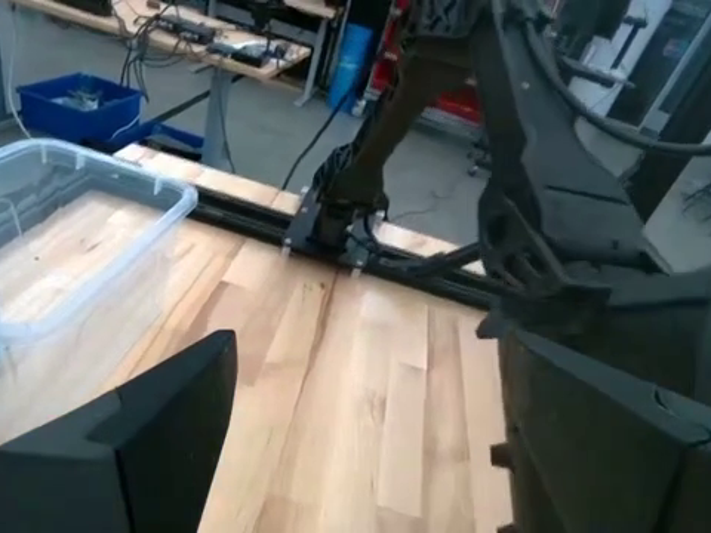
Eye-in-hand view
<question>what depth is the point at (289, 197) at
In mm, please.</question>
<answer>roughly 835 millimeters</answer>
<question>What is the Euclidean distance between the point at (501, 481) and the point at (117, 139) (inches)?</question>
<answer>roughly 101.7 inches</answer>
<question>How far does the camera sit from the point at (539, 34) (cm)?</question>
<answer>roughly 31.8 centimeters</answer>
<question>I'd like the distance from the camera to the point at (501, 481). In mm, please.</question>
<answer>roughly 477 millimeters</answer>
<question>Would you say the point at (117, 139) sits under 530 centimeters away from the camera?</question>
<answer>yes</answer>
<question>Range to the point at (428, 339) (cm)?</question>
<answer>roughly 62.9 centimeters</answer>
